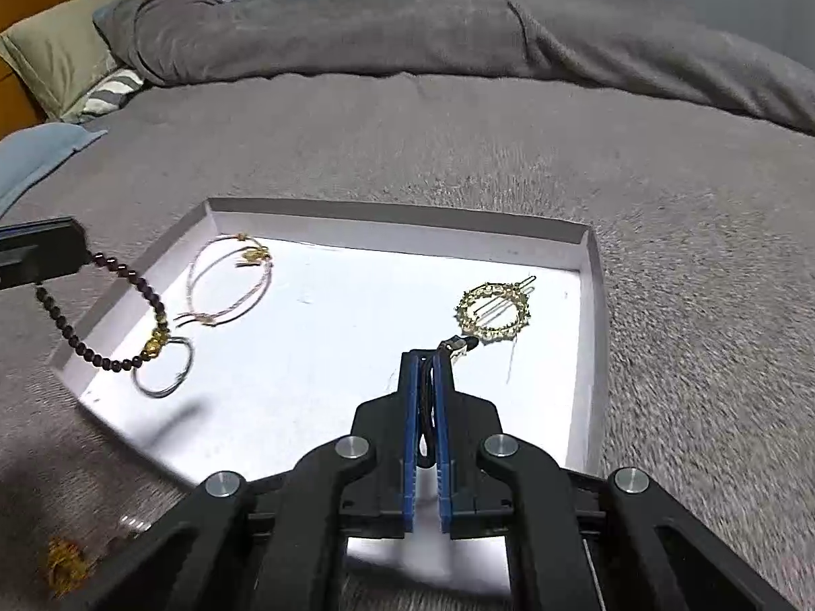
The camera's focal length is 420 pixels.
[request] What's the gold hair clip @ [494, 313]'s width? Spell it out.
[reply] forty-one millimetres
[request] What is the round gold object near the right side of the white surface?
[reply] A gold hair clip
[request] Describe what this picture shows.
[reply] A black gripper reaches over a shallow white tray holding bracelets and a hair clip on a grey fabric surface, while another dark gripper on the left holds up a string of dark beads.
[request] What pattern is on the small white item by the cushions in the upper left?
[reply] It has dark grey stripes.
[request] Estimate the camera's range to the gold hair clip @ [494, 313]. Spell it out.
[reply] two hundred twenty-two millimetres
